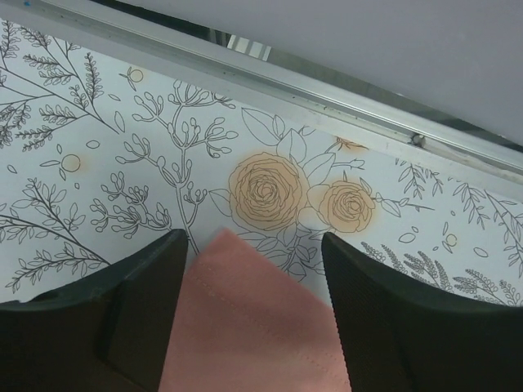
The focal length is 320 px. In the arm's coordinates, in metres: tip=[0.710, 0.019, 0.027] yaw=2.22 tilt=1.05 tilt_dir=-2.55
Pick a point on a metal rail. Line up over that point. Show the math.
Metal rail: pixel (325, 91)
Going straight down, the gripper lands at: (251, 238)
Offset right in the picture ≈ 0.041 m
Offset up in the picture ≈ 0.083 m
Picture right, in the arm's axes = (cos(yaw), sin(yaw)) = (cos(2.22), sin(2.22)) = (-0.605, 0.797)
Picture up, in the arm's axes = (-sin(yaw), cos(yaw)) = (-0.797, -0.605)
Move = offset right × picture right + offset up × picture up = 0.041 × (-0.605, 0.797) + 0.083 × (-0.797, -0.605) = (-0.091, -0.018) m
Goal = tip + move = (0.710, 0.019) + (-0.091, -0.018) = (0.619, 0.001) m
Distance to move = √((-0.091)² + (-0.018)²) = 0.093 m
Lined up to begin with (within 0.02 m)? 0.093 ≥ 0.02, so no
